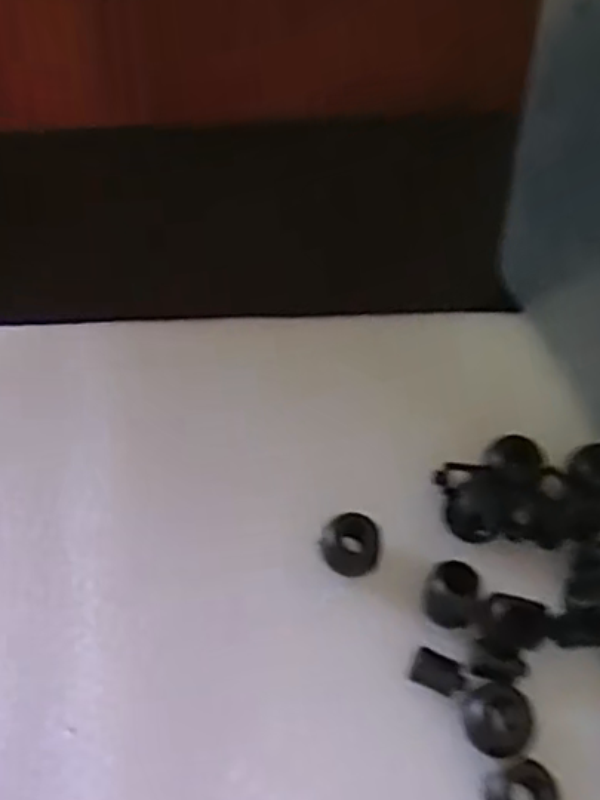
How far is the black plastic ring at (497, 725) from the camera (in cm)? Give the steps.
Endpoints: (497, 681), (497, 758)
True size ≈ 2.1 cm
Apparent size = 758 - 681 = 77 px
Focal length ≈ 850 px
Distance = focal length * true size / apparent size = 850 * 2.1 / 77 = 23.2 cm
